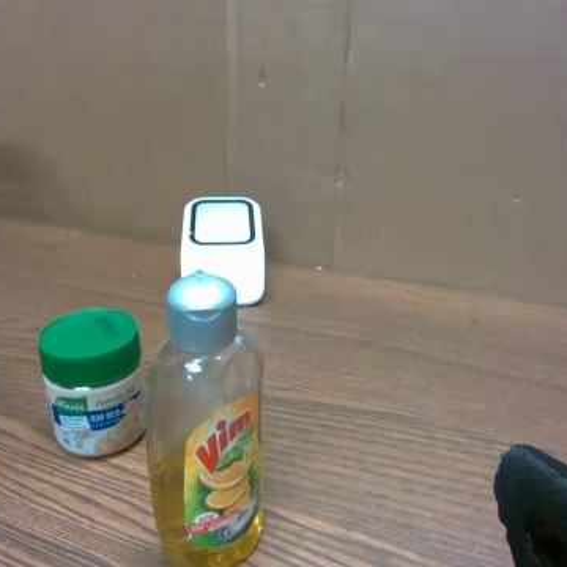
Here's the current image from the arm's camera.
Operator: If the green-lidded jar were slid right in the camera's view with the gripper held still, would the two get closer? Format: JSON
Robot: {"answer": "yes"}
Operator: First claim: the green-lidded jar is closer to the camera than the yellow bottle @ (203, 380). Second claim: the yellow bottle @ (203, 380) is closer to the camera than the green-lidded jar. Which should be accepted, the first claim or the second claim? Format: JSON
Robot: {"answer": "the second claim"}
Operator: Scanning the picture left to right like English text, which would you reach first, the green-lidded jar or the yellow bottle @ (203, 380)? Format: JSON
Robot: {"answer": "the green-lidded jar"}
